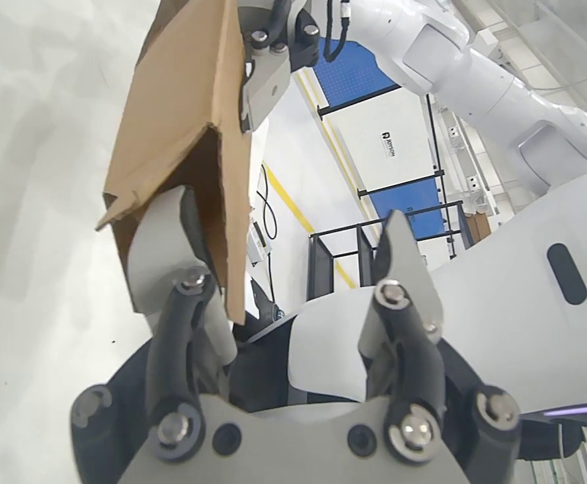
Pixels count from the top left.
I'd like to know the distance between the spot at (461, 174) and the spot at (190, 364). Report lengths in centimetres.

Close to 499.1 cm.

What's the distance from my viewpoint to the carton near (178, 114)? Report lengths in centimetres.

Close to 10.7 cm.

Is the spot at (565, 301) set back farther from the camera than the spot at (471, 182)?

no

